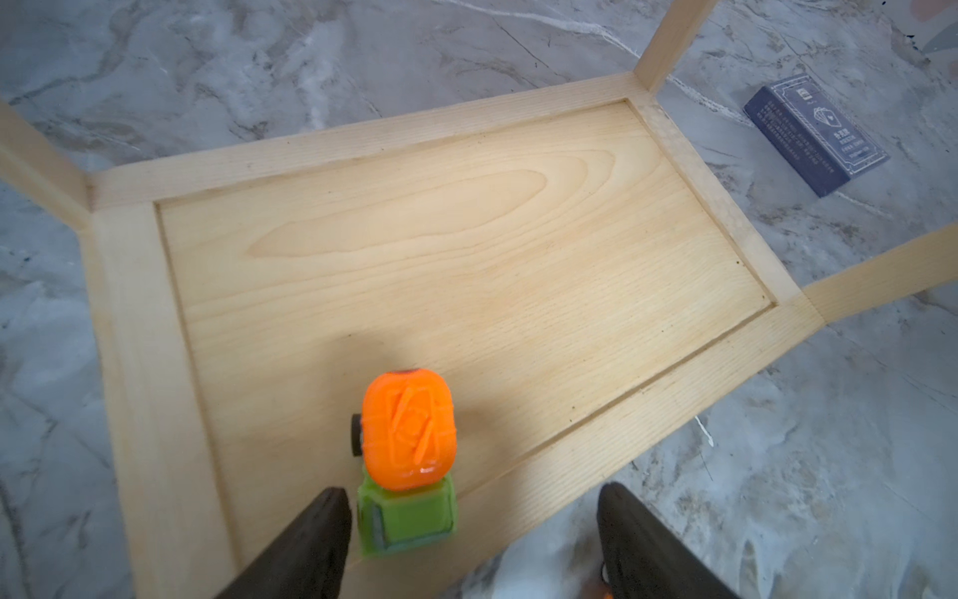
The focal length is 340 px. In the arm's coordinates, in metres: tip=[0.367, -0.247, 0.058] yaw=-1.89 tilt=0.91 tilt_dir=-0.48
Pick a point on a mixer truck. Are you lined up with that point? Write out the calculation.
Mixer truck: pixel (406, 446)
Where the gripper would land, going straight down: (458, 496)
Gap right in the picture ≈ -0.019 m
Gap up in the picture ≈ 0.013 m
Picture right, in the arm's axes = (cos(yaw), sin(yaw)) = (cos(-1.89), sin(-1.89)) = (-0.314, -0.949)
Picture up, in the arm's axes = (-sin(yaw), cos(yaw)) = (0.949, -0.314)
Move = gap right × picture right + gap up × picture up = -0.019 × (-0.314, -0.949) + 0.013 × (0.949, -0.314) = (0.018, 0.014) m
Goal = tip + move = (0.367, -0.247) + (0.018, 0.014) = (0.385, -0.233) m
Distance to move = √(0.018² + 0.014²) = 0.023 m
Lined up (within 0.02 m)? 0.023 ≥ 0.02, so no
